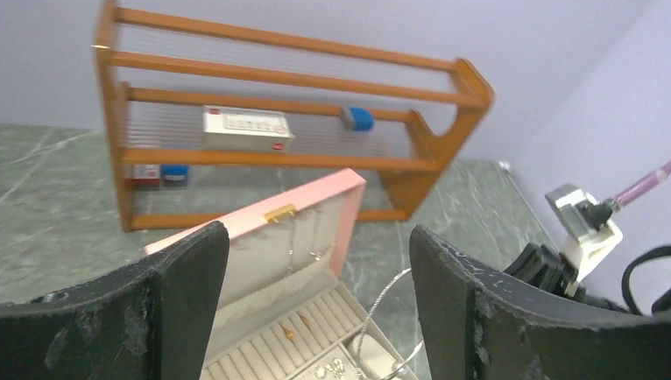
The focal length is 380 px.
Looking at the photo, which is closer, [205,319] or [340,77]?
[205,319]

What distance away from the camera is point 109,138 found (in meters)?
0.419

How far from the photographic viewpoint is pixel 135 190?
0.608m

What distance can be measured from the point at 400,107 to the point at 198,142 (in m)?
0.432

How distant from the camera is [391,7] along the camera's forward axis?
24.38 inches

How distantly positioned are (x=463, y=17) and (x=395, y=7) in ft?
0.440

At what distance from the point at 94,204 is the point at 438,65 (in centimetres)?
56.8

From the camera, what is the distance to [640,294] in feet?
2.401

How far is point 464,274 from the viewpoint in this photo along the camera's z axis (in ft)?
0.307

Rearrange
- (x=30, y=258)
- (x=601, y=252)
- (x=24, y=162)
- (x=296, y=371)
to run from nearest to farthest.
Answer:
(x=601, y=252)
(x=296, y=371)
(x=30, y=258)
(x=24, y=162)

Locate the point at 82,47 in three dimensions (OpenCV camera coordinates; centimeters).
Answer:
(-38.1, -21.5, 56.0)

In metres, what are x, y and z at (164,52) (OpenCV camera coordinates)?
(-0.196, -0.158, 0.428)

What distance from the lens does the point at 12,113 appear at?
2.012 feet

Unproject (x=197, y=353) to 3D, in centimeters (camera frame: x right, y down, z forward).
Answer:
(-4.2, 5.0, 11.5)

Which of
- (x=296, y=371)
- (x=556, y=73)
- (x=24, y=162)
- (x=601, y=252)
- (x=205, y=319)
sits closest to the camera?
(x=205, y=319)

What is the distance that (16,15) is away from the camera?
50.7 centimetres

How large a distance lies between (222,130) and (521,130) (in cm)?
76.5

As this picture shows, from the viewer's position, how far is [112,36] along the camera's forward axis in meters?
0.377

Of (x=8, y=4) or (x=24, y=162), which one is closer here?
(x=8, y=4)

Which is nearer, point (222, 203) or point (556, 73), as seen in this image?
point (222, 203)

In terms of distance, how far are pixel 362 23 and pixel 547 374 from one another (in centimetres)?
65.1

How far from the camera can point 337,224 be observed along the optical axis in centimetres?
47.4

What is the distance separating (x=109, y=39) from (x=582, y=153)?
924 millimetres
